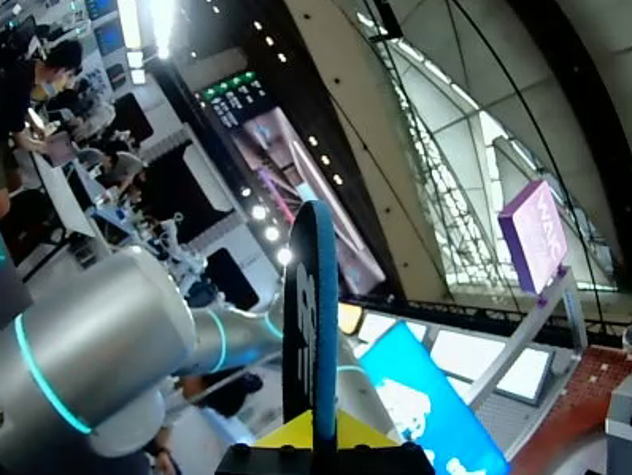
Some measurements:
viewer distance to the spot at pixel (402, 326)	1373 mm
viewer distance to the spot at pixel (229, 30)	5780 mm
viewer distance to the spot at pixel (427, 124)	5193 mm
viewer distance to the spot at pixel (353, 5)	4528 mm
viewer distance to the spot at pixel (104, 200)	2708 mm
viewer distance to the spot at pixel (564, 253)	1942 mm
